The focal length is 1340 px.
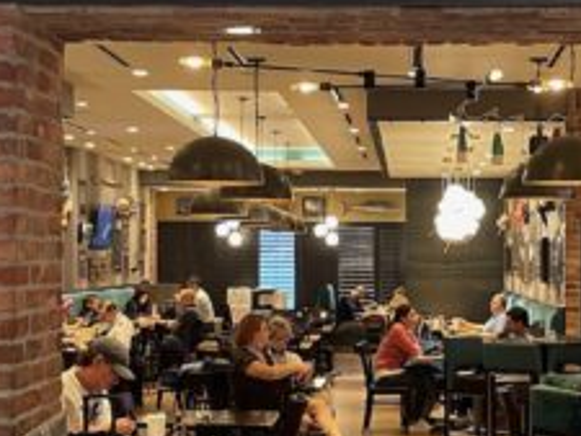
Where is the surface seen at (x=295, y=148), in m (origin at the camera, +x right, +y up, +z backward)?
(0.09, 1.01, -19.61)

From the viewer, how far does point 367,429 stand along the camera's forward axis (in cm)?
1228

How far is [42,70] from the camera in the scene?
4.39 metres

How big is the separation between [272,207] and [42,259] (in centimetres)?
1457

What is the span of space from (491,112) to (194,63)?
3169 mm

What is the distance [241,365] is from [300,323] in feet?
35.3

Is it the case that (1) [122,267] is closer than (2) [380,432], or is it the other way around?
(2) [380,432]

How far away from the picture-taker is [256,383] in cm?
913

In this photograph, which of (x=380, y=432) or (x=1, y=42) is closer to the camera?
(x=1, y=42)

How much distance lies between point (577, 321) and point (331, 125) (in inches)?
139

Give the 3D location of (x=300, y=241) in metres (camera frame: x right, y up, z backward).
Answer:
(0.21, -0.44, -25.13)

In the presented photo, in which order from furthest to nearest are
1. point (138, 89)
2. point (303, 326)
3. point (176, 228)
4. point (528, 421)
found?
point (176, 228) > point (303, 326) > point (138, 89) > point (528, 421)

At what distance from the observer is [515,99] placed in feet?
37.5

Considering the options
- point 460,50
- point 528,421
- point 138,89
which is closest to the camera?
point 528,421

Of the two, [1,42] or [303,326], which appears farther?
[303,326]

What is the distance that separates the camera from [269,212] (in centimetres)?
1846

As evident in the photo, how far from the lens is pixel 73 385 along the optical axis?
6915 mm

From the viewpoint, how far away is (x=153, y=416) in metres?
6.63

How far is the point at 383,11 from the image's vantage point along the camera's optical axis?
13.5 feet

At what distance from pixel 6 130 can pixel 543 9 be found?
166 cm

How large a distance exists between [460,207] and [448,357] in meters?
3.42

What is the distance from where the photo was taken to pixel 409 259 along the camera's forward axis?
22731 mm

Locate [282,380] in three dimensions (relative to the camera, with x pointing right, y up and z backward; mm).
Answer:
(-50, -1125, -9234)
